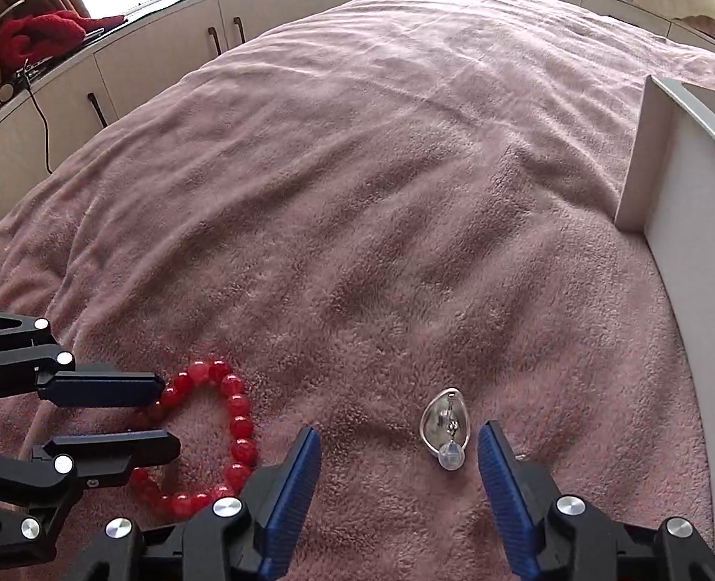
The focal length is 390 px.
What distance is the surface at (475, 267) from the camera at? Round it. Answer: Approx. 0.17 m.
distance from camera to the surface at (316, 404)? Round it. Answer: Approx. 0.14 m.
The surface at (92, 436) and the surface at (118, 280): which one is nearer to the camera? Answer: The surface at (92, 436).
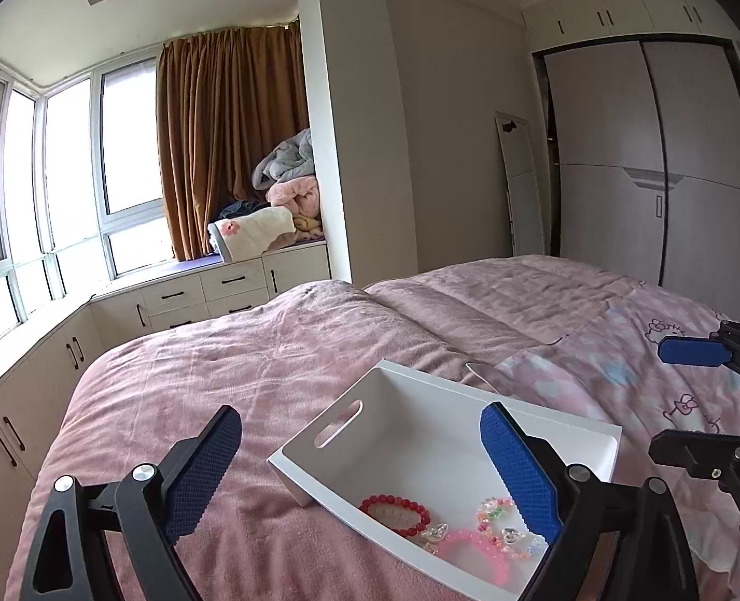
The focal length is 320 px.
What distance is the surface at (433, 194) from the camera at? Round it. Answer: Approx. 1.76 m.
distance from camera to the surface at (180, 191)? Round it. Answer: Approx. 1.74 m.
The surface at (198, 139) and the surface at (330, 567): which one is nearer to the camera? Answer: The surface at (330, 567).
